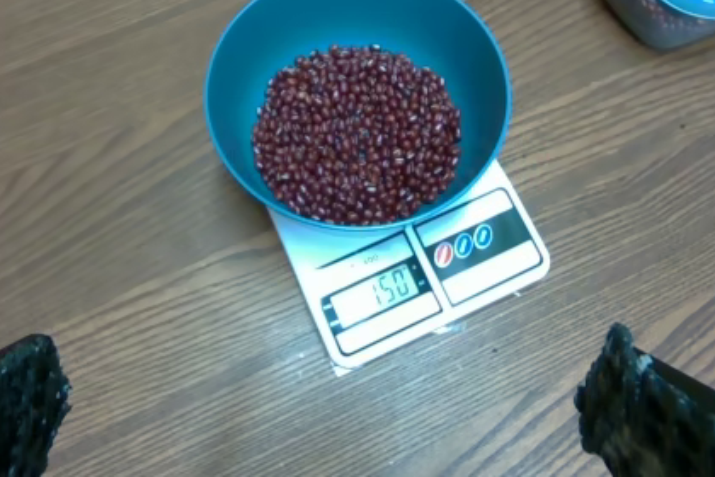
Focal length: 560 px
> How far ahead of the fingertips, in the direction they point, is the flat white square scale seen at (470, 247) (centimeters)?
22.3
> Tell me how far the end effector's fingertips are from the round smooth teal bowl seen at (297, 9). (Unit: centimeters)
28.7
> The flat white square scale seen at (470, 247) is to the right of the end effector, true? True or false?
true
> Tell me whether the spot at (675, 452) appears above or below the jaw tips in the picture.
below
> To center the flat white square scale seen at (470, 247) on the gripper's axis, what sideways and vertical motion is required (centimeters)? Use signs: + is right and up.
[8.7, -12.5]
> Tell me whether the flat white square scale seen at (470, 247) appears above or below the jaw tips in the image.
above
